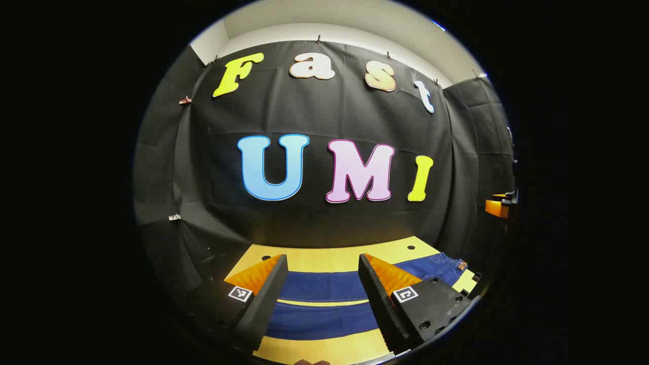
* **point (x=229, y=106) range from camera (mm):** 620
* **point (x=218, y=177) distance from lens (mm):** 681
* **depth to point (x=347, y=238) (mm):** 812
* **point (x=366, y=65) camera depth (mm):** 650
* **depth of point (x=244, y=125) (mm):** 642
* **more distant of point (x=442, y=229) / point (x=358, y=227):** point (x=442, y=229)
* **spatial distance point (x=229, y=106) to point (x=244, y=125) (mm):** 171
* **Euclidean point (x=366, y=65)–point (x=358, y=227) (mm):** 1029
